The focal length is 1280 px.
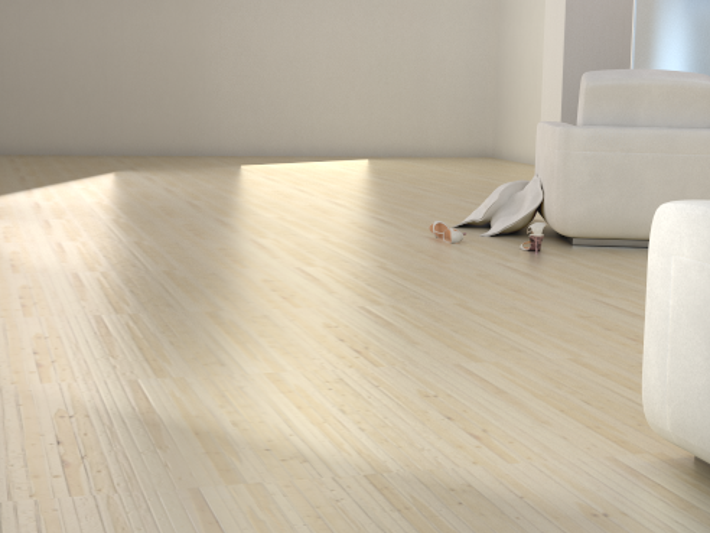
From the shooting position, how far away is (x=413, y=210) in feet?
25.1

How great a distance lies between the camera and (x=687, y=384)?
2.54 m

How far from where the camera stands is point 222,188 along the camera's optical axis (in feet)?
28.7

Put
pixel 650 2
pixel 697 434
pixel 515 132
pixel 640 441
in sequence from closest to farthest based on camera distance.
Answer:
pixel 697 434 → pixel 640 441 → pixel 650 2 → pixel 515 132

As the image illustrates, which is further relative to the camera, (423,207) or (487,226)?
(423,207)

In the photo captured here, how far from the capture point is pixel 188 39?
11.7 m

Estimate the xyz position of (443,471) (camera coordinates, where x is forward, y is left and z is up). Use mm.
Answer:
(2639, -182, -419)

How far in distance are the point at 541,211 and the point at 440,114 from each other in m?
6.15

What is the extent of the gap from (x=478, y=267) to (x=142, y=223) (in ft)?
6.83

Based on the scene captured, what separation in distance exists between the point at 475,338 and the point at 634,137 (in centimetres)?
239

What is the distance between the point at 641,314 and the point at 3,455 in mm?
2471

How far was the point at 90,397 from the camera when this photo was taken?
10.4 feet

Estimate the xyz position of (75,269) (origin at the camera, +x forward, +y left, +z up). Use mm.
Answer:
(5123, 1112, -10)

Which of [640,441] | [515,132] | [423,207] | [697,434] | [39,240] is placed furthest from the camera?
[515,132]

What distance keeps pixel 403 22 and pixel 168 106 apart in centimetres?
243

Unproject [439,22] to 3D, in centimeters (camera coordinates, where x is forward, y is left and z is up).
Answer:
(1243, -83, 239)

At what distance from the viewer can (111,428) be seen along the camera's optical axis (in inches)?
114

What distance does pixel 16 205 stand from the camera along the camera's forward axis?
7.36m

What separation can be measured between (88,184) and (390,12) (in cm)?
450

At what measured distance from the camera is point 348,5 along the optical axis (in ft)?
39.8

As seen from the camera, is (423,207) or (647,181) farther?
(423,207)

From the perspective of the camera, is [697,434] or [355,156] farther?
[355,156]

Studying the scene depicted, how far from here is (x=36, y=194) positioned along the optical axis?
8041 mm
